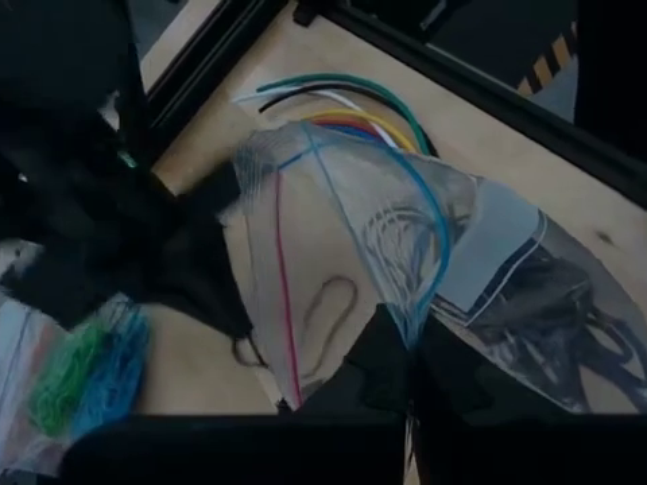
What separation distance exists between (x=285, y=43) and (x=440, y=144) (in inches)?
8.89

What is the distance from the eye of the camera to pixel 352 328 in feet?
0.942

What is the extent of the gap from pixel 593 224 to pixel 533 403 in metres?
0.210

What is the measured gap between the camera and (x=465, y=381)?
0.065 metres

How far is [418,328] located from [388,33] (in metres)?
0.337

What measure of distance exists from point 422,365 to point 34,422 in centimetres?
42.2

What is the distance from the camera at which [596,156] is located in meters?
0.237

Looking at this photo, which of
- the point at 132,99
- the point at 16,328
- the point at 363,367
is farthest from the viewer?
the point at 132,99

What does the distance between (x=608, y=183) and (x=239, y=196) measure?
0.671 ft

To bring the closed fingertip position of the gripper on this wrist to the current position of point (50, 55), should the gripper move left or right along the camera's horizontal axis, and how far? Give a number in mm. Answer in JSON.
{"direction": "left", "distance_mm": 137}

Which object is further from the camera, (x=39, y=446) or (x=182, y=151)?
(x=182, y=151)

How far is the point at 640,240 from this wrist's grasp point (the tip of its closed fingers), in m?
0.178

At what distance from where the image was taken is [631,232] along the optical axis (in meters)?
0.215

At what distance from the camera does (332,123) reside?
1.182 ft

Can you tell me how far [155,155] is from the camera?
49.5cm

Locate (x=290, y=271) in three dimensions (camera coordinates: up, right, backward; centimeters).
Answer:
(-2.1, -2.3, -32.3)

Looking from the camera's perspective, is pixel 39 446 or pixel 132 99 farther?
pixel 132 99

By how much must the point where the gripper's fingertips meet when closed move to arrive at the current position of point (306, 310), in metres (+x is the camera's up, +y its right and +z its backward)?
(-0.028, -0.032, -0.204)

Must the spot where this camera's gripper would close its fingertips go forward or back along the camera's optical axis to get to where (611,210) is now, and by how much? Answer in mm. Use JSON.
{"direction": "forward", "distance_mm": 116}

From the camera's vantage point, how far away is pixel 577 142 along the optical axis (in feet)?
0.808

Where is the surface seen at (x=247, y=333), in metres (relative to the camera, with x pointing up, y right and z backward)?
(-0.066, -0.054, -0.322)

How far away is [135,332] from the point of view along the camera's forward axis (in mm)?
401

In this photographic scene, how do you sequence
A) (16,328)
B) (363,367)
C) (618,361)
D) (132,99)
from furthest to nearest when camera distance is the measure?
(132,99) > (16,328) > (618,361) > (363,367)

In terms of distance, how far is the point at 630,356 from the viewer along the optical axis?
185 mm

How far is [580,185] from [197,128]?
37.8cm

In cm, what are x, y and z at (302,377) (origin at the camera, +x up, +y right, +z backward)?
(-9.2, -1.3, -29.9)

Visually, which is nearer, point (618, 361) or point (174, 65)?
point (618, 361)
